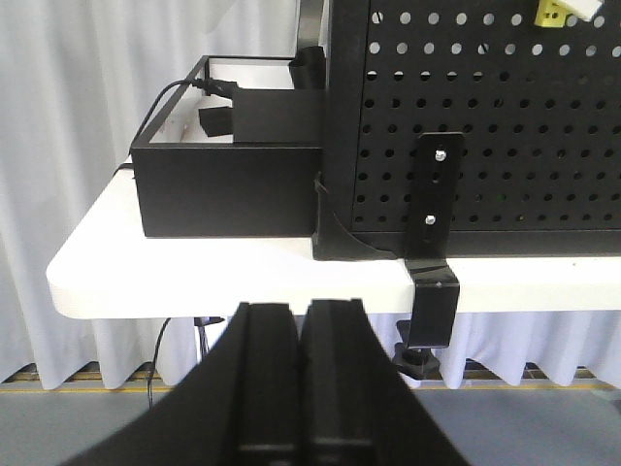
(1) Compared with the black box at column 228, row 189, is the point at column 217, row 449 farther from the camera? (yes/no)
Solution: No.
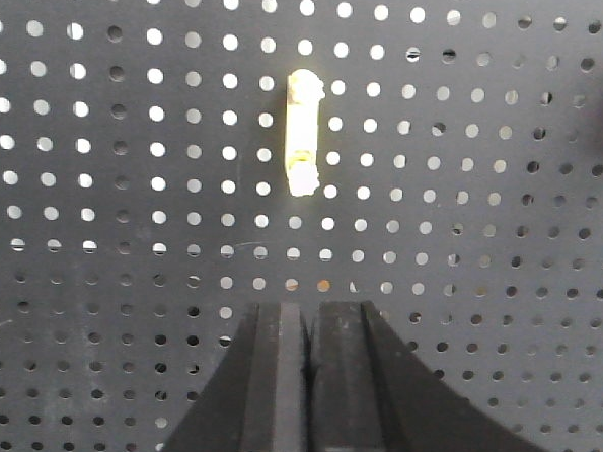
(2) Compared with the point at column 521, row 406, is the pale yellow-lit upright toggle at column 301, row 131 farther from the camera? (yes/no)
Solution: No.
